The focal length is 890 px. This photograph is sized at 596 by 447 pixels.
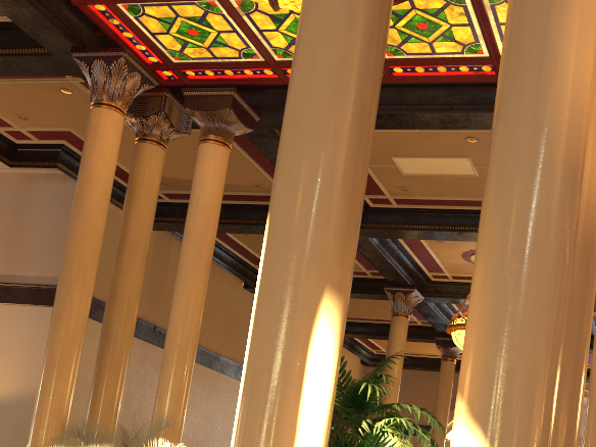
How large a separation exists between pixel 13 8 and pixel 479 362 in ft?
26.8

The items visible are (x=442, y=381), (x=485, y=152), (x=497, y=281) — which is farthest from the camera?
(x=442, y=381)

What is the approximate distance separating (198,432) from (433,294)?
5342mm

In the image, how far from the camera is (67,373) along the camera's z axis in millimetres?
9480

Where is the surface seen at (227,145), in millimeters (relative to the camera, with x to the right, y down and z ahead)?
(-791, -839, 10766)

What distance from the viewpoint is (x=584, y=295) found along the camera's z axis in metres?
3.73

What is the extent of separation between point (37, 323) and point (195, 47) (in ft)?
18.9

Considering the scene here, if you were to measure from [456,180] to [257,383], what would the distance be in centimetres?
984

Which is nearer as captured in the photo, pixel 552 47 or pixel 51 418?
pixel 552 47

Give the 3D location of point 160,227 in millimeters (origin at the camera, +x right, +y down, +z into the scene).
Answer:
(-2314, 115, 16100)

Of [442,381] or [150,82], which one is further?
[442,381]

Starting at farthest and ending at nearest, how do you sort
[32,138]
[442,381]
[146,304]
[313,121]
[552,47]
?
[442,381] > [146,304] > [32,138] > [313,121] > [552,47]

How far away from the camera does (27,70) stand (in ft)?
36.9

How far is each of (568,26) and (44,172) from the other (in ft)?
42.3

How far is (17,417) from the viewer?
1385 cm

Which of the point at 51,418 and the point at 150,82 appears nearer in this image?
the point at 51,418

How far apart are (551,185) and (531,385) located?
696 millimetres

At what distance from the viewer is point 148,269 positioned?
16199 millimetres

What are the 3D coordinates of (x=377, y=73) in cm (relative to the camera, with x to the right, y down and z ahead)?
(30, -56, 362)

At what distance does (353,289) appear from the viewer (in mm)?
18249

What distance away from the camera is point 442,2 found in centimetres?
881

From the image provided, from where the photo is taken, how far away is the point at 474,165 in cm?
1211

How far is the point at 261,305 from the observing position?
3.30 metres
